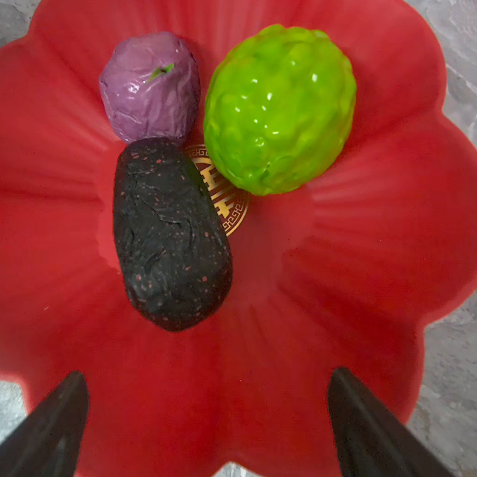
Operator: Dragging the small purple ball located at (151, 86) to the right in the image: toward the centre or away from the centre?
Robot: toward the centre
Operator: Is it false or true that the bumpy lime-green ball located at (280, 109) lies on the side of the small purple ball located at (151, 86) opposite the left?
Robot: true
